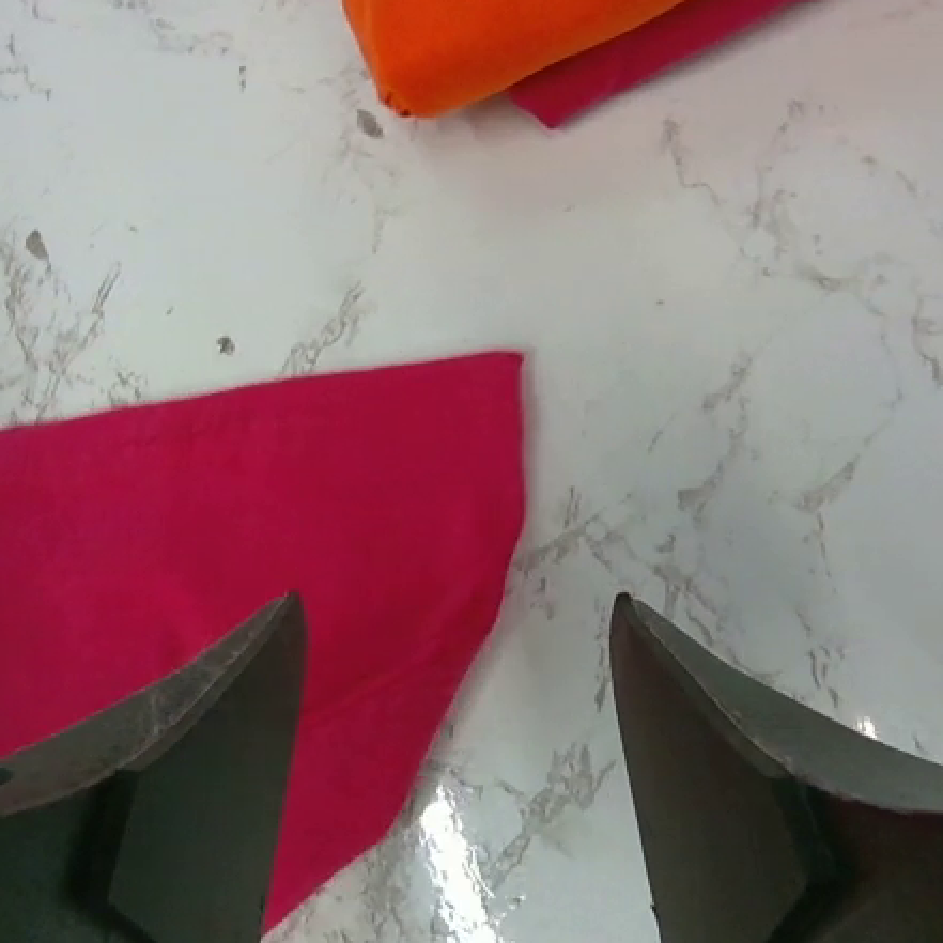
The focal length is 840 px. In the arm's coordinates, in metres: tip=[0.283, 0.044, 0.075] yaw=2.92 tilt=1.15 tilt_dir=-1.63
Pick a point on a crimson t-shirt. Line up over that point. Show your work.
Crimson t-shirt: pixel (172, 546)
Where the gripper would land: (543, 648)
Gap right in the picture ≈ -0.108 m
Gap up in the picture ≈ 0.033 m
Picture right, in the arm's axes = (cos(yaw), sin(yaw)) = (cos(2.92), sin(2.92)) = (-0.976, 0.220)
Picture up, in the arm's axes = (-sin(yaw), cos(yaw)) = (-0.220, -0.976)
Move = gap right × picture right + gap up × picture up = -0.108 × (-0.976, 0.220) + 0.033 × (-0.220, -0.976) = (0.098, -0.056) m
Target = tip + move = (0.283, 0.044) + (0.098, -0.056) = (0.381, -0.012) m
Length of the move = √(0.098² + (-0.056)²) = 0.113 m
Lined up before the move (within 0.02 m)? 0.113 ≥ 0.02, so no
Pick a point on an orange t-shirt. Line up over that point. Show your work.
Orange t-shirt: pixel (492, 33)
Where the gripper would land: (543, 648)
Gap right in the picture ≈ 0.005 m (as if seen from straight overhead; perspective puts the point's pixel left of the landing spot)
Gap up in the picture ≈ 0.141 m
Picture right, in the arm's axes = (cos(yaw), sin(yaw)) = (cos(2.92), sin(2.92)) = (-0.976, 0.220)
Picture up, in the arm's axes = (-sin(yaw), cos(yaw)) = (-0.220, -0.976)
Move = gap right × picture right + gap up × picture up = 0.005 × (-0.976, 0.220) + 0.141 × (-0.220, -0.976) = (-0.036, -0.137) m
Target = tip + move = (0.283, 0.044) + (-0.036, -0.137) = (0.247, -0.093) m
Length of the move = √((-0.036)² + (-0.137)²) = 0.142 m
Lined up before the move (within 0.02 m)? 0.142 ≥ 0.02, so no
